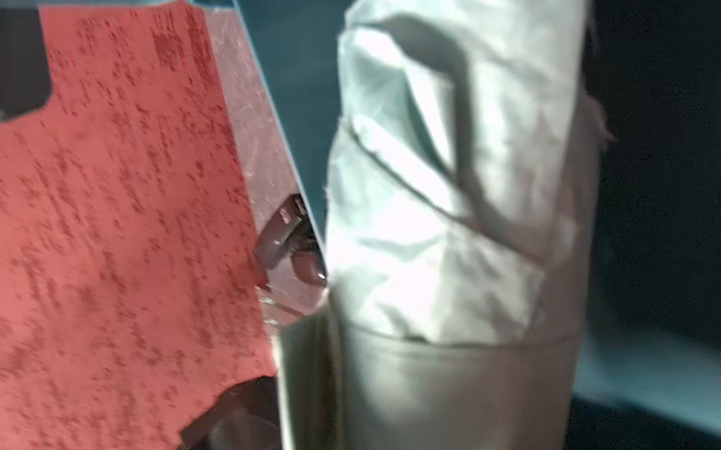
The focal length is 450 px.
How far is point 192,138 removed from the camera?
0.642m

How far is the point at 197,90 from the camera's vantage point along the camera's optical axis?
2.111 feet

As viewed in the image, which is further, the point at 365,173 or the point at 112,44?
the point at 112,44

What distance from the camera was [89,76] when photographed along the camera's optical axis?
589 millimetres

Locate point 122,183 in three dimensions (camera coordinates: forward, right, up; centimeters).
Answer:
(60.8, -27.3, 4.6)

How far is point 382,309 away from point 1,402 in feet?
2.092

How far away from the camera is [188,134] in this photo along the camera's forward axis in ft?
2.099

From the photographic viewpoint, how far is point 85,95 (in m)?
0.588

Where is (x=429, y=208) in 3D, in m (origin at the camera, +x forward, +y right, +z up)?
(0.061, 0.010, 0.002)

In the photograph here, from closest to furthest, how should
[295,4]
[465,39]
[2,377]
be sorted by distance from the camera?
[465,39], [295,4], [2,377]

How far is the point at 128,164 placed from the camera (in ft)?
2.001

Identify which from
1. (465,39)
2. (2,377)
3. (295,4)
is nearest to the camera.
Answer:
(465,39)

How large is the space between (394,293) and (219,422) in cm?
31.3

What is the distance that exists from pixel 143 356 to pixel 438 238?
64.0 centimetres

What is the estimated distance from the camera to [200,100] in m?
0.646

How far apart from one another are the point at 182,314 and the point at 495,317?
2.086ft

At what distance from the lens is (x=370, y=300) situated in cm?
7.0

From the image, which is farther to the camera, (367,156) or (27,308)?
(27,308)

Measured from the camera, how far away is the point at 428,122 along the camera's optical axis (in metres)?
0.060

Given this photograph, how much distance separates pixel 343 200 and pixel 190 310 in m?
0.622

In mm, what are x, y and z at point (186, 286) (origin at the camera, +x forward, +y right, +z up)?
(644, -216, -73)

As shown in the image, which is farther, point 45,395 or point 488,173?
point 45,395
